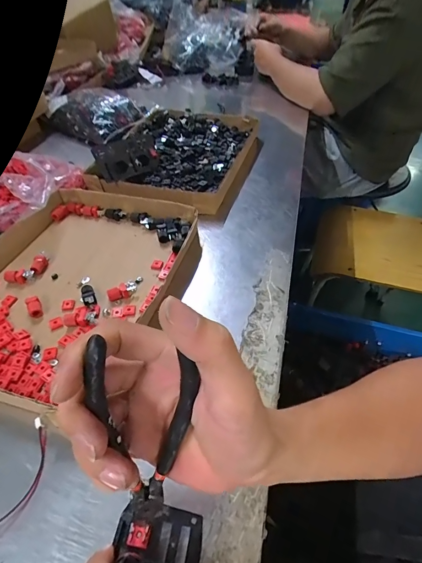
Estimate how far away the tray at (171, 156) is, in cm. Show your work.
Endpoints: (92, 148), (251, 148)
True size ≈ 28.8 cm
Size in pixels = 251 - 92 = 159 px
Focal length ≈ 350 px
Distance = focal length × true size / size in pixels = 350 × 28.8 / 159 = 63.4 cm
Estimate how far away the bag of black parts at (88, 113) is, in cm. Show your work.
Endpoints: (46, 116), (142, 116)
True size ≈ 20.5 cm
Size in pixels = 142 - 46 = 96 px
Distance = focal length × true size / size in pixels = 350 × 20.5 / 96 = 74.7 cm
